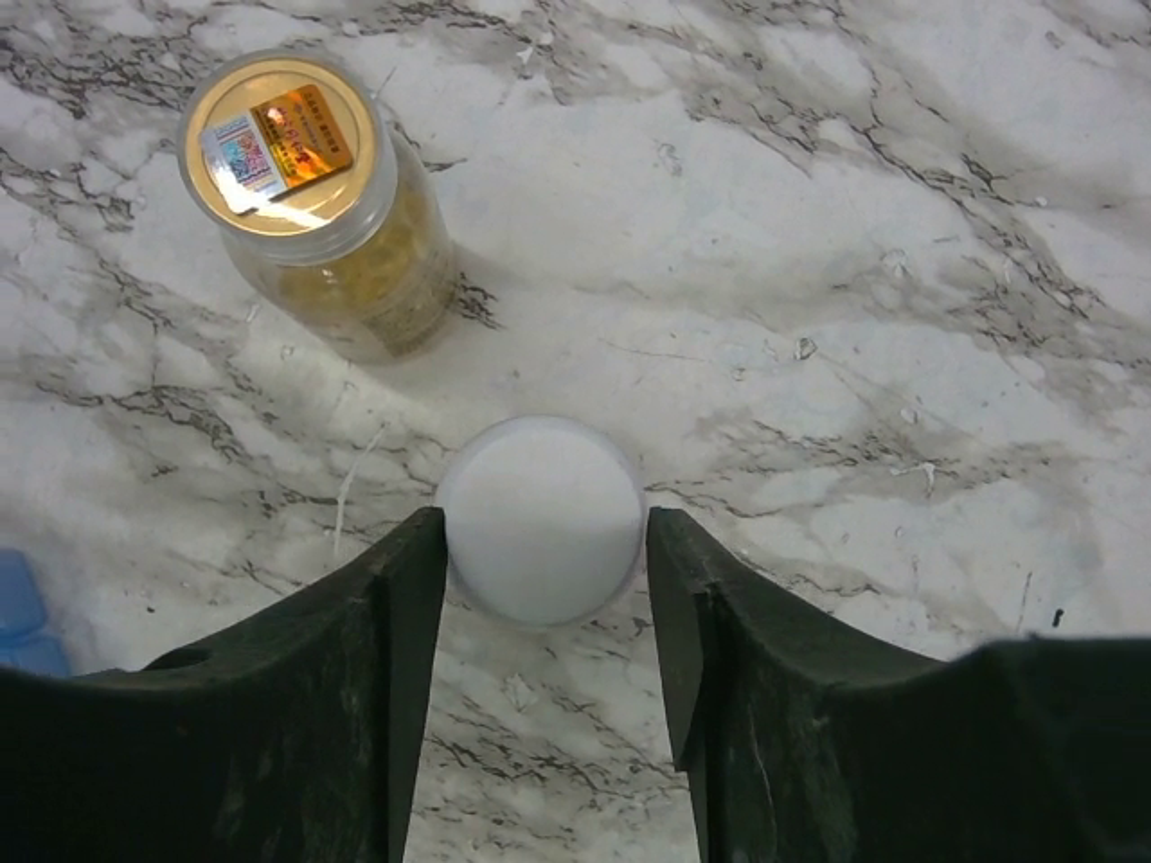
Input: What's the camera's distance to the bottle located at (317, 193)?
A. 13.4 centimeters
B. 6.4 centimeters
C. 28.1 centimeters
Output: A.
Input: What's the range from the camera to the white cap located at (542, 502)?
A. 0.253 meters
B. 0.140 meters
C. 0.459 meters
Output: B.
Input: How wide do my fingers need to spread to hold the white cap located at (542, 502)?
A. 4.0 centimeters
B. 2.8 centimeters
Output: A.
